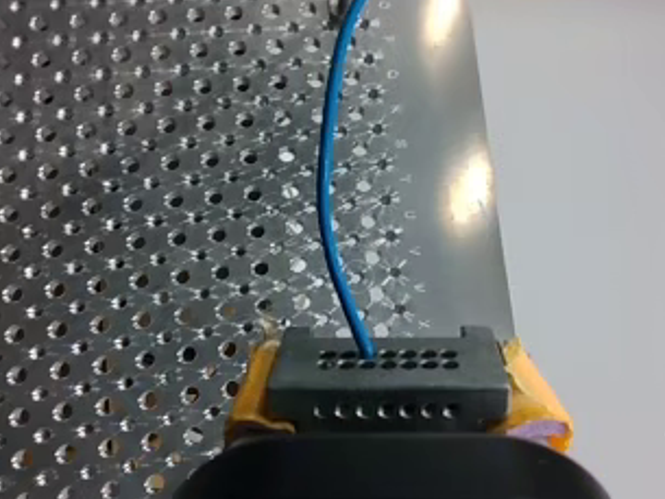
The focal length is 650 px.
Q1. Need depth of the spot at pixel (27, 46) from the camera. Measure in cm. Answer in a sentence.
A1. The distance from the camera to the spot at pixel (27, 46) comes out to 35.6 cm.

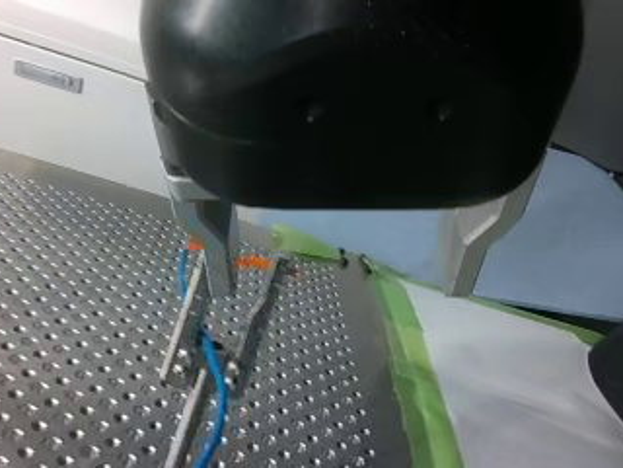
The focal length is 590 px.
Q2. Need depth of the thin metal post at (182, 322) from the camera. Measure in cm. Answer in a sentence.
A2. The distance from the camera to the thin metal post at (182, 322) comes out to 21.1 cm.

